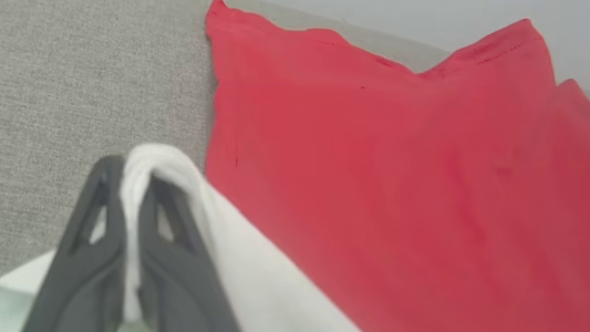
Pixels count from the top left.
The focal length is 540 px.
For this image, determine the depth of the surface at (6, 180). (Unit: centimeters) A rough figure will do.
20 centimetres.
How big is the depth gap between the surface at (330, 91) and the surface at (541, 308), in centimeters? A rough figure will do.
6 centimetres.
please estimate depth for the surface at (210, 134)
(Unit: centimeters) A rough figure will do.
27 centimetres.
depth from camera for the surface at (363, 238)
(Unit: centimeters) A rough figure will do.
25 centimetres.
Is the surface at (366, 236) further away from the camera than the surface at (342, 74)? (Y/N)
N.
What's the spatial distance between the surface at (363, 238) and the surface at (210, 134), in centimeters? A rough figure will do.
9 centimetres.
